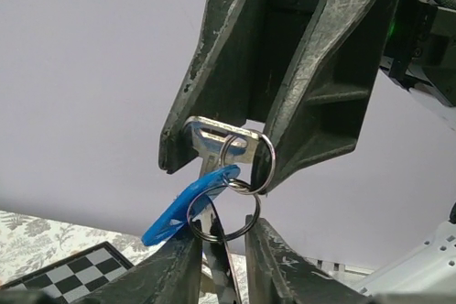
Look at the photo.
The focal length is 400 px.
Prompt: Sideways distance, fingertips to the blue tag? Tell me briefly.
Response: Looks like 1.6 cm left.

